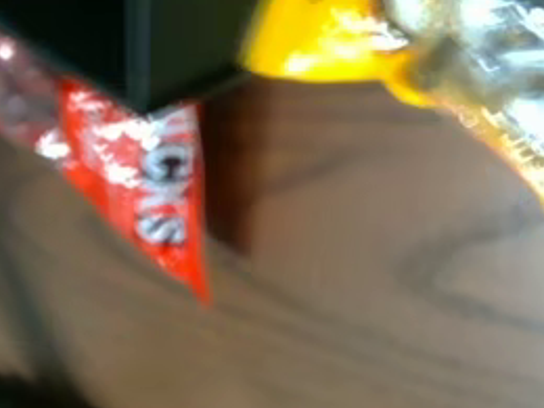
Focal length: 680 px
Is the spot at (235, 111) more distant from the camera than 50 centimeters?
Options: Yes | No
No
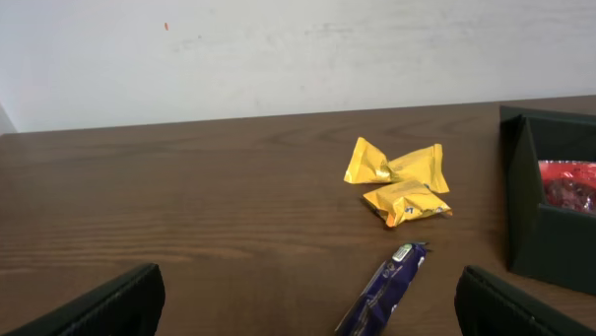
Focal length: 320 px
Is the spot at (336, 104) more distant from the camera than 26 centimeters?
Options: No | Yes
Yes
